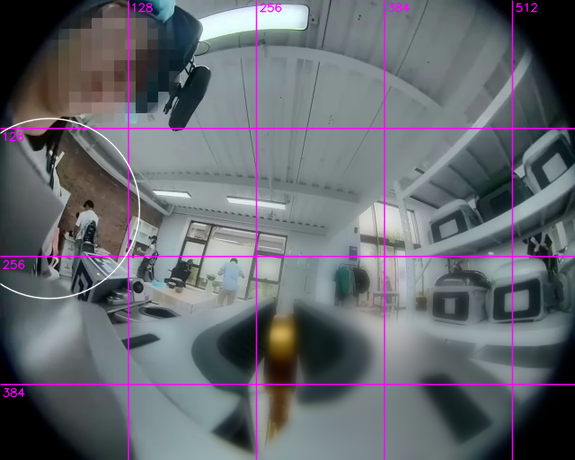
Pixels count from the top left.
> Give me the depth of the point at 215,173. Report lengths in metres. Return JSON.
{"value_m": 2.24}
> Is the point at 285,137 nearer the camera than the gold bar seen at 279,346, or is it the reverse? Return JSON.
{"value": "gold bar seen at 279,346"}
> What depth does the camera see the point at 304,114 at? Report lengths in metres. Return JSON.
{"value_m": 1.19}
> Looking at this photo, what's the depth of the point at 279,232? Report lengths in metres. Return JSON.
{"value_m": 3.91}
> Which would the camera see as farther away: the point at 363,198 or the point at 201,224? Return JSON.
{"value": "point at 201,224"}
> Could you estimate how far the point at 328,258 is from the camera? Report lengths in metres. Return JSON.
{"value_m": 3.48}
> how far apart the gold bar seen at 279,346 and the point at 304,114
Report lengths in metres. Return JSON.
{"value_m": 1.74}
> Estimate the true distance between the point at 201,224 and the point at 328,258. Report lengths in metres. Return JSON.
{"value_m": 4.02}
